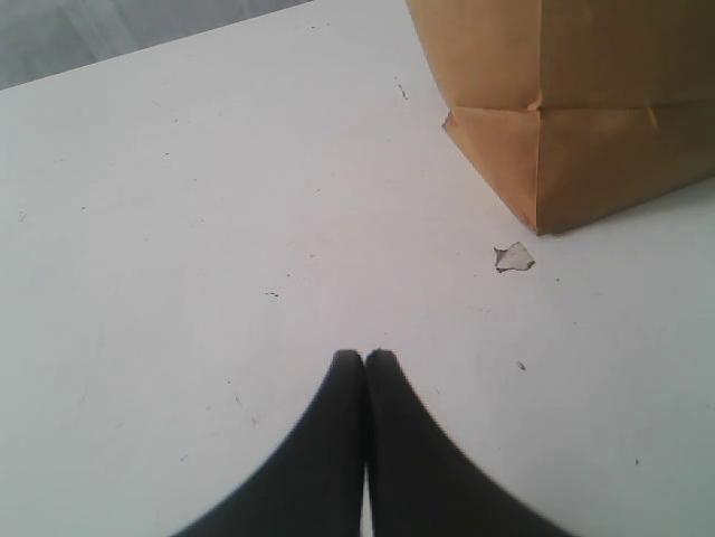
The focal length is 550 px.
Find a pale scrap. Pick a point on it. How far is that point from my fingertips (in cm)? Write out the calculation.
Where the fingertips would meet: pixel (363, 390), depth ≈ 12.0 cm
Pale scrap: pixel (514, 257), depth ≈ 30.2 cm
Forward = object depth − fingertip depth = 30.2 − 12.0 = 18.2 cm
Right of the fingertips ≈ 8.5 cm
Down from the fingertips ≈ -2.4 cm
Distance = √(forward² + right² + down²) = √(18.2² + 8.5² + (-2.4)²) = 20.2 cm
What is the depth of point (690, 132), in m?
0.271
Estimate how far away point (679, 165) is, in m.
0.286
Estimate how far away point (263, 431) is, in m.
0.259
